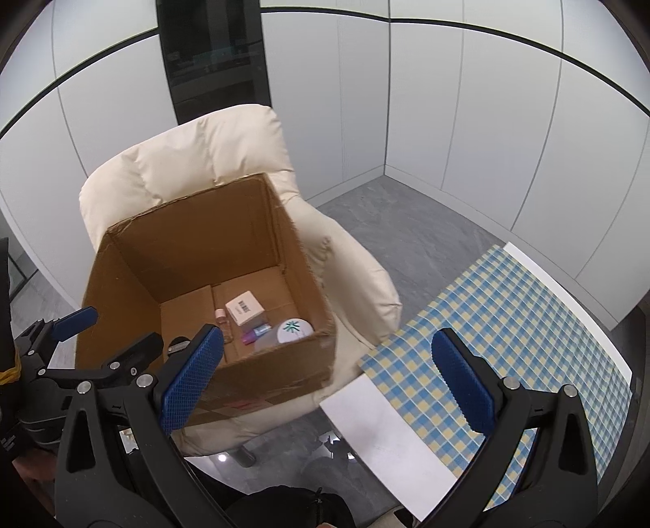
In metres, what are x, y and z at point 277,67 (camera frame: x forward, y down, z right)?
(0.711, -0.706, -0.162)

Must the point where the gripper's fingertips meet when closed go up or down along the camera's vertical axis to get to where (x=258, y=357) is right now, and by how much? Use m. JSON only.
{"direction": "down", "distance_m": 0.044}

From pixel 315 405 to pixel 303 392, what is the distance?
4.3 centimetres

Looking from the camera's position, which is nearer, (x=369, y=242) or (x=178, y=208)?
(x=178, y=208)

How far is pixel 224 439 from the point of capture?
11.84 inches

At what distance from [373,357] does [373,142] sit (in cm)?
126.1

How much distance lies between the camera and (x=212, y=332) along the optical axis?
93 mm

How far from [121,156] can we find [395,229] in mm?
1167

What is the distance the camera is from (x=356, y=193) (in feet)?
4.76

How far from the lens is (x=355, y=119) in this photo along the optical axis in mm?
1114

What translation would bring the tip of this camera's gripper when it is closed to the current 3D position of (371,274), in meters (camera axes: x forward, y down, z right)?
(0.230, -0.011, 0.072)

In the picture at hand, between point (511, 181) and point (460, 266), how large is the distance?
0.49 m

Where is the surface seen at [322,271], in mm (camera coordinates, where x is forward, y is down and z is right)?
(462, 26, 3)

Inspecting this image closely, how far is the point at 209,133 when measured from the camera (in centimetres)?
42.5

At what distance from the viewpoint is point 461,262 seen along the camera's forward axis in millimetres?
1023

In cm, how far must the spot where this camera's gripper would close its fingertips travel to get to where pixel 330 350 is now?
11.9

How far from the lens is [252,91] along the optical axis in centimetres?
71.7

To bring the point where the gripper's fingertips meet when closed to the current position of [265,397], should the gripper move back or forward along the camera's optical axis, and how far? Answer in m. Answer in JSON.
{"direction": "forward", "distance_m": 0.156}

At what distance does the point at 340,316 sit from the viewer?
17.35 inches

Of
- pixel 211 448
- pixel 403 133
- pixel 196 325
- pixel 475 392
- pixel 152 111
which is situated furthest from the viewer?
pixel 403 133

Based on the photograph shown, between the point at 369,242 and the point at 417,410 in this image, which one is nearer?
the point at 417,410

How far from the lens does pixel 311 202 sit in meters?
1.31

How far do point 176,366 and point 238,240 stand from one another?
378 millimetres

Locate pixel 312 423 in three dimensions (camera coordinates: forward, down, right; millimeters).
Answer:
(650, 515, -28)

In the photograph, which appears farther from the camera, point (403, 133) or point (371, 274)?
point (403, 133)

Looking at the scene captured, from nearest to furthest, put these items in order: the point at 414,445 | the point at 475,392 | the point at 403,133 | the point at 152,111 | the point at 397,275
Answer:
the point at 475,392, the point at 414,445, the point at 152,111, the point at 397,275, the point at 403,133

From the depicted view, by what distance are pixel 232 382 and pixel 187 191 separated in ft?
1.28
